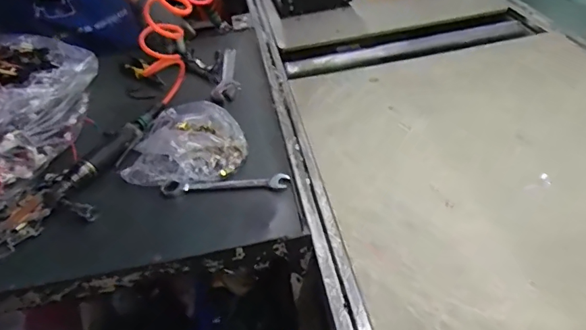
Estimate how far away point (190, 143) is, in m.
0.797
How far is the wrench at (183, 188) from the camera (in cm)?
74.9
